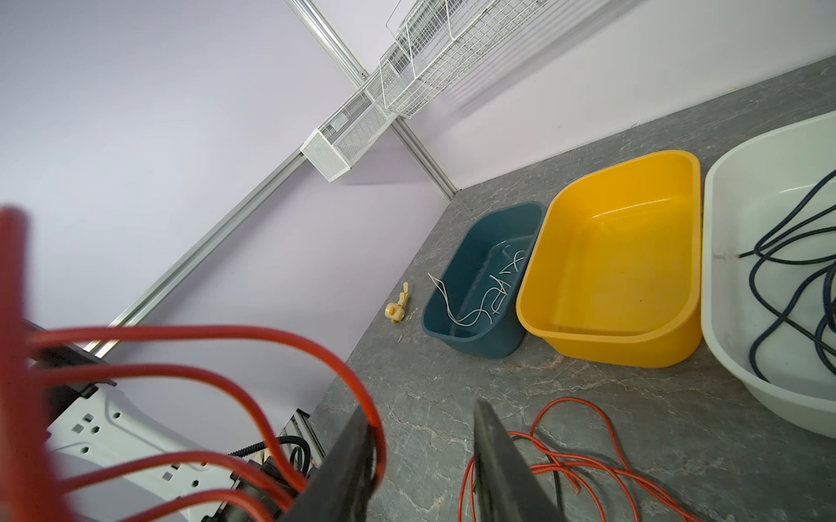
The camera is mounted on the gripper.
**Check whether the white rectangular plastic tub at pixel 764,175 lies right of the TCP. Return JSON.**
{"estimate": true}

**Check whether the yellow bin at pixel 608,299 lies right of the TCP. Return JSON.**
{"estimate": true}

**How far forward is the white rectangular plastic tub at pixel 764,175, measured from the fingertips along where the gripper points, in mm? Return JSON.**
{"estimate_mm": 216}

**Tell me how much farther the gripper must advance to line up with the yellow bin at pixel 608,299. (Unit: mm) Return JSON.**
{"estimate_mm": 217}

